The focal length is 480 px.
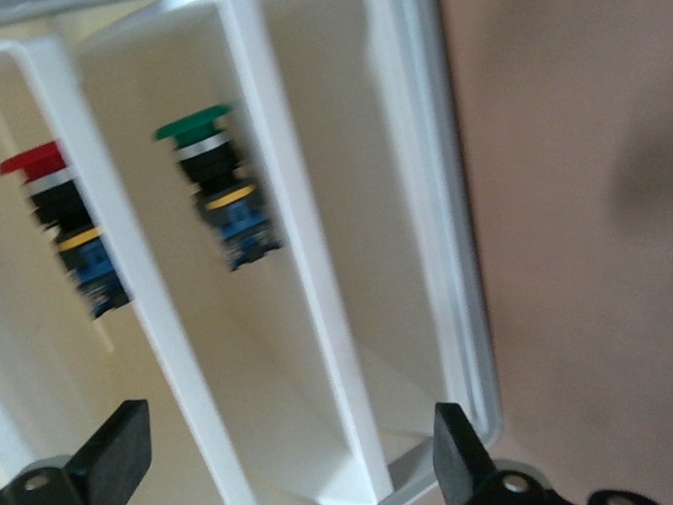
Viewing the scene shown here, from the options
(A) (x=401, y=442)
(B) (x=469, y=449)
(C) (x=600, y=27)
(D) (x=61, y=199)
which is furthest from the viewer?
(A) (x=401, y=442)

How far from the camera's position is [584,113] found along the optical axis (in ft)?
0.56

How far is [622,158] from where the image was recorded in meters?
0.17

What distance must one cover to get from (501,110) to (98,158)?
0.16 metres

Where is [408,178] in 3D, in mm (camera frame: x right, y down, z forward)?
(36, -37, 242)

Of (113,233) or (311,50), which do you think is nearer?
(113,233)

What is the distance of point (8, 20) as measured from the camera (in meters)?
0.14

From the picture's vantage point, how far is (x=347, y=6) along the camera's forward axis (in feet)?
0.70

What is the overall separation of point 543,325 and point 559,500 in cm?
13.4

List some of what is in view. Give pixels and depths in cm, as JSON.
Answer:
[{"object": "green-capped button", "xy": [213, 179], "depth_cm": 23.4}, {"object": "red-capped button", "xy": [46, 210], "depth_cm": 20.5}]

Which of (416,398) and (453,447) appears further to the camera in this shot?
(416,398)

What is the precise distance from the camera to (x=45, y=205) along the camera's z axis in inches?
8.02

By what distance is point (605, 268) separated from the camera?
188 millimetres

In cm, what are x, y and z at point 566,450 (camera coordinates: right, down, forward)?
(11.7, 10.1, 24.9)

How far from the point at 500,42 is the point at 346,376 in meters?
0.16

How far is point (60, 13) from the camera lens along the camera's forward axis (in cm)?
15.2

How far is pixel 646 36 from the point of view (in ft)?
0.47

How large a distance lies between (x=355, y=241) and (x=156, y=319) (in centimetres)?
15.4
